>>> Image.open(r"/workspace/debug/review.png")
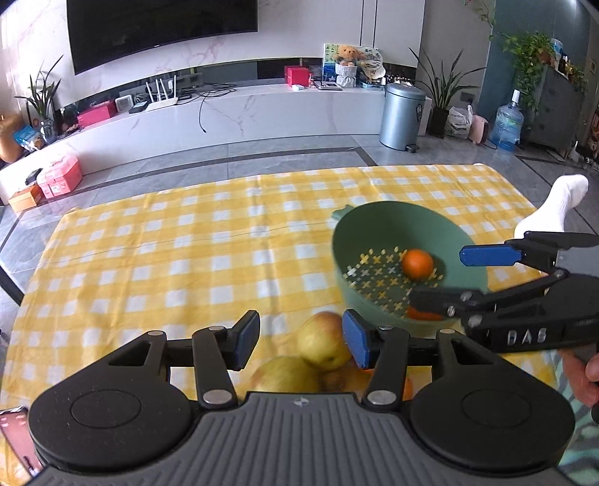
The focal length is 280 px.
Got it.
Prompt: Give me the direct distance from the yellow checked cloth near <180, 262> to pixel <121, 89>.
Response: 177.0 cm.

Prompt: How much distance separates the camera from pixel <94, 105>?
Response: 133.4 cm.

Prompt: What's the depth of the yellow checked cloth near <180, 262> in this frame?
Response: 39.1 cm.

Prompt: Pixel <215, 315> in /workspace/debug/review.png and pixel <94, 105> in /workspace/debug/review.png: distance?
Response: 197.3 cm.

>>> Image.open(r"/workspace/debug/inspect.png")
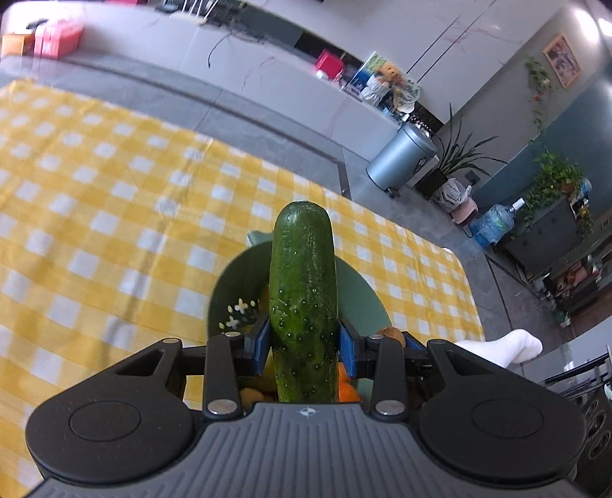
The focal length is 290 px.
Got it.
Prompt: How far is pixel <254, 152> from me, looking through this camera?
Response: 116.7 cm.

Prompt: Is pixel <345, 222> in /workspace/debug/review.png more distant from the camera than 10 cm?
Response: Yep.

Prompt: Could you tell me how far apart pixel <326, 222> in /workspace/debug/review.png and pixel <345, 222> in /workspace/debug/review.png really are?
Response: 11.1 cm.

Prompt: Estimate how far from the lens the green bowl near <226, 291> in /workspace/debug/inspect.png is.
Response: 22.8 cm.

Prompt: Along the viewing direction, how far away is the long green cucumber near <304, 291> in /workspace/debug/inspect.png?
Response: 12.8 cm.

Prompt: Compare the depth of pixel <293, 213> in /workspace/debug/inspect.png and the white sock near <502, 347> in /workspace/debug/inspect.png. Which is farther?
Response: The white sock near <502, 347> in /workspace/debug/inspect.png.

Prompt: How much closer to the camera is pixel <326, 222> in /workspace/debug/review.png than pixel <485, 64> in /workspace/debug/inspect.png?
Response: 86.7 cm.

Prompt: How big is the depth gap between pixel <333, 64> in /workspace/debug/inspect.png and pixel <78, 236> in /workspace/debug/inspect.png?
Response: 116.0 cm.

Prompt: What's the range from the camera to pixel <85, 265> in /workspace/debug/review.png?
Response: 37.8 cm.

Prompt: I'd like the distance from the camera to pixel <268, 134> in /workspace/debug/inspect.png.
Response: 131.1 cm.

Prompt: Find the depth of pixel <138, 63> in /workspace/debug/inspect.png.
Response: 109.8 cm.

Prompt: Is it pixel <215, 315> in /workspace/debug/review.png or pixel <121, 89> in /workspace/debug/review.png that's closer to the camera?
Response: Pixel <215, 315> in /workspace/debug/review.png.

